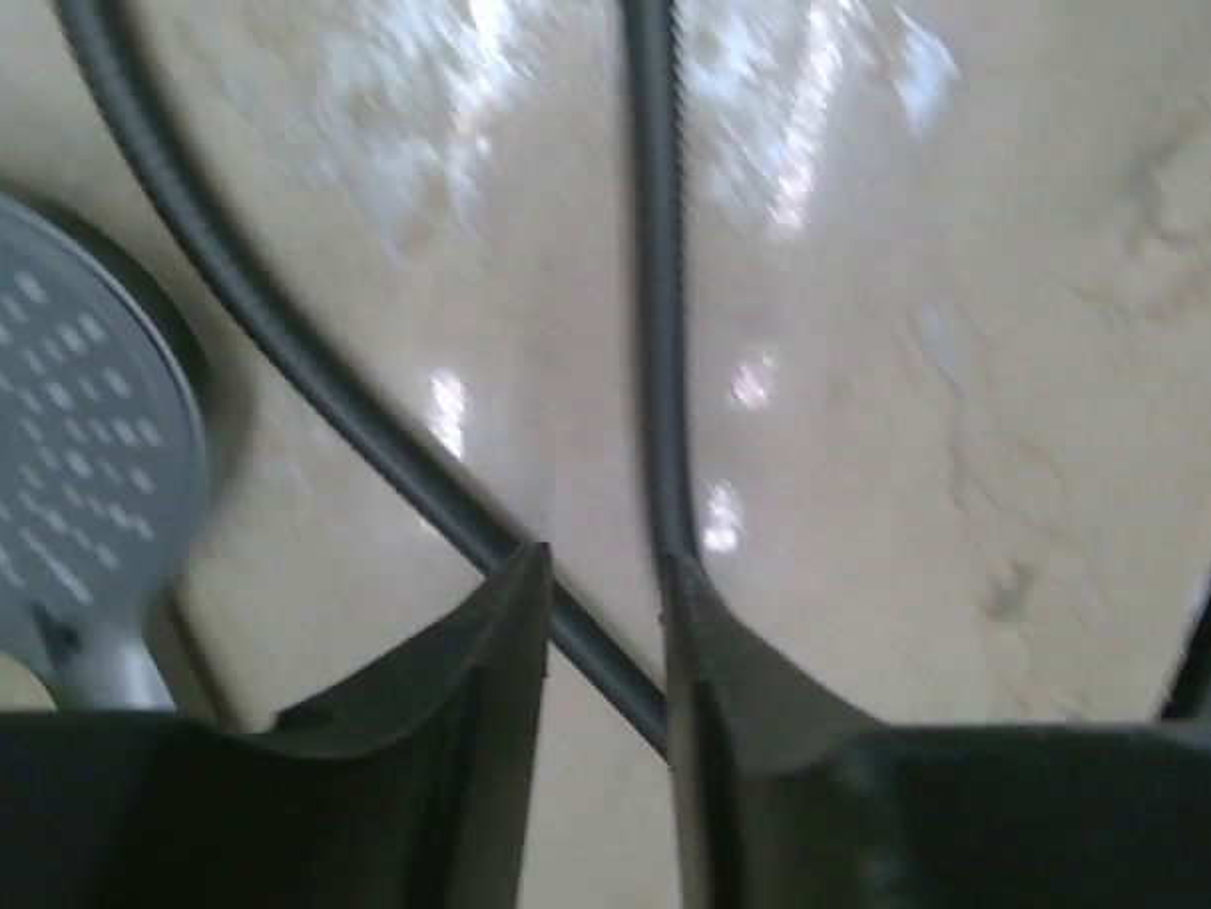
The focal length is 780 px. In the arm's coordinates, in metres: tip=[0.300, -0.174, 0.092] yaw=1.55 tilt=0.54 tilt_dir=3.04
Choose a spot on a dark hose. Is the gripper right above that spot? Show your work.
Dark hose: at (652, 252)
Where the gripper would land: (601, 444)
Offset right in the image ~ 0.013 m
Offset up in the image ~ 0.054 m
Image right, in the arm's axes = (cos(yaw), sin(yaw)) = (cos(1.55), sin(1.55)) = (0.021, 1.000)
Image up, in the arm's axes = (-sin(yaw), cos(yaw)) = (-1.000, 0.021)
Move = offset right * image right + offset up * image up = 0.013 * (0.021, 1.000) + 0.054 * (-1.000, 0.021) = (-0.054, 0.014) m
Target = tip + move = (0.300, -0.174) + (-0.054, 0.014) = (0.246, -0.160) m
Distance to move = sqrt((-0.054)**2 + 0.014**2) = 0.056 m
Lined up (within 0.02 m)? 0.056 >= 0.02, so no
